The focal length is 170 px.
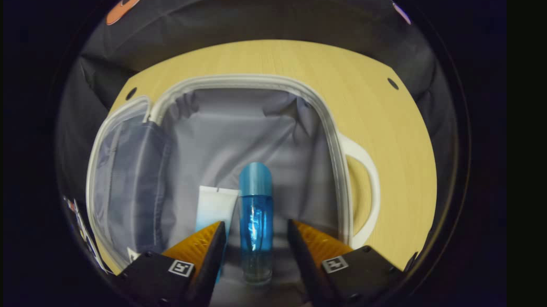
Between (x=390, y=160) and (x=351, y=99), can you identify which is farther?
(x=351, y=99)

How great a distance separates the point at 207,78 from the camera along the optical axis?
0.613 ft

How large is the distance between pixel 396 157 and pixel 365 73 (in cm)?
27.5

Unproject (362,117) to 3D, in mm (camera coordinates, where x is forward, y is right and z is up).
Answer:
(302, 178, 81)

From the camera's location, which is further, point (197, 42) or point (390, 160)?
point (197, 42)

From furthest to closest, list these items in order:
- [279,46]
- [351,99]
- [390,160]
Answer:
[279,46] > [351,99] > [390,160]

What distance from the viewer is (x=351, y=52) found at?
0.430 meters

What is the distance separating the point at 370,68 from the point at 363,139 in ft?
1.046

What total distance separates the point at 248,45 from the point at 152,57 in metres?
0.362

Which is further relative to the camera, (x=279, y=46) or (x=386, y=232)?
(x=279, y=46)

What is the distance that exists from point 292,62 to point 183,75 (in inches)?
10.33

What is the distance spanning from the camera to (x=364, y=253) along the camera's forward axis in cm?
6.9

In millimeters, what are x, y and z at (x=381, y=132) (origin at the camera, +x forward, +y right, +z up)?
(292, 216, 49)

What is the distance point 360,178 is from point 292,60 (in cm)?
33.4

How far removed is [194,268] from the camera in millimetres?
62

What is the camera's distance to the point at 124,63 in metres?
0.375

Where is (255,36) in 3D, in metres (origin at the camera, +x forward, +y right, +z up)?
(0.423, -0.039, 0.418)

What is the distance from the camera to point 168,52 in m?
0.413

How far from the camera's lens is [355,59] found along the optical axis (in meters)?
0.407

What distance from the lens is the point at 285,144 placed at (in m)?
0.226

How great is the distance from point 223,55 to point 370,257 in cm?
49.3

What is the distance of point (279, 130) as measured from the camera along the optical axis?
0.228m

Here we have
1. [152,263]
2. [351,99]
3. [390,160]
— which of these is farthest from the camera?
[351,99]
